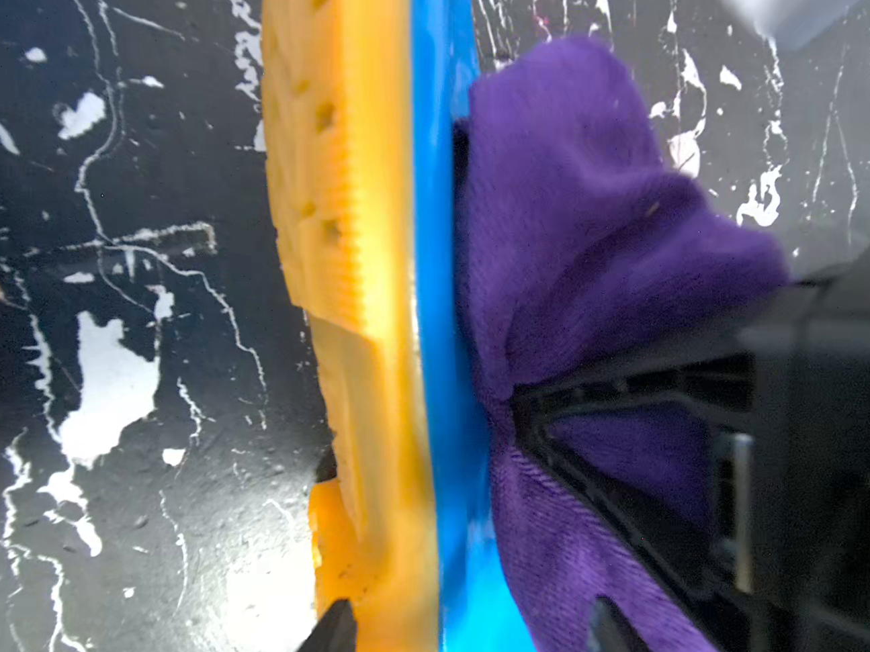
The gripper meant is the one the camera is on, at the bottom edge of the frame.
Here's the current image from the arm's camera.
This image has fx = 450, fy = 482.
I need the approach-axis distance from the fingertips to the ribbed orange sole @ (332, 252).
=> 21 mm
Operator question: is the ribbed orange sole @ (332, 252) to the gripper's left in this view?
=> Yep
